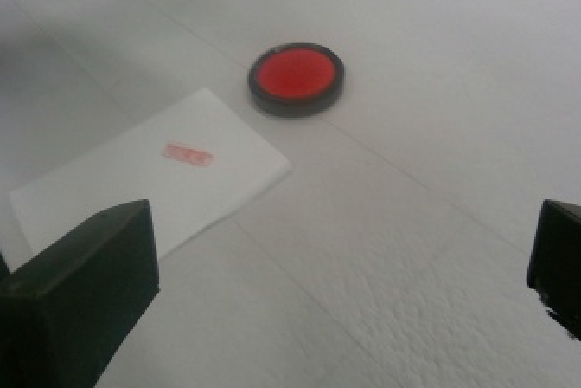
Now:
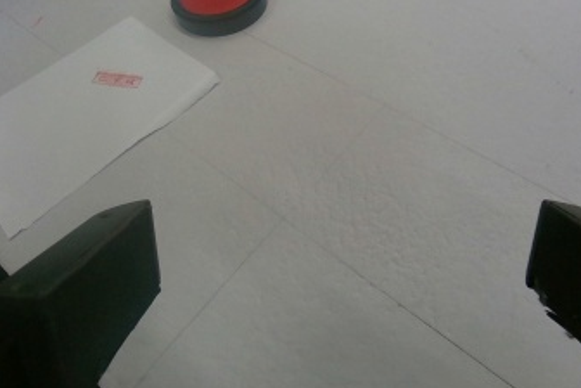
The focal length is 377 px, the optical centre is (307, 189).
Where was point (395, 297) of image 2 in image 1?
out of view
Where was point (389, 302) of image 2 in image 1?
out of view
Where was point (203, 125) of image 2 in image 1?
[273, 218]
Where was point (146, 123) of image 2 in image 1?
[213, 208]
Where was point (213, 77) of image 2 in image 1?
[286, 164]
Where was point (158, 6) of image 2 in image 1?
[233, 79]
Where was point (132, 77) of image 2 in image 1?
[202, 154]
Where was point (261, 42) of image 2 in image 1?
[338, 130]
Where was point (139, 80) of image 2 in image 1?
[209, 158]
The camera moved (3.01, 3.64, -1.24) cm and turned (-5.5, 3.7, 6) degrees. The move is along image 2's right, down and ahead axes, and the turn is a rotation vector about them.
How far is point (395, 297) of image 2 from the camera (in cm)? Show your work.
Match in image 1: out of view, so can't triangulate
Estimated depth ≈ 16.7 cm
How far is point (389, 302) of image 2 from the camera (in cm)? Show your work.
Match in image 1: out of view, so can't triangulate
Estimated depth ≈ 16.6 cm
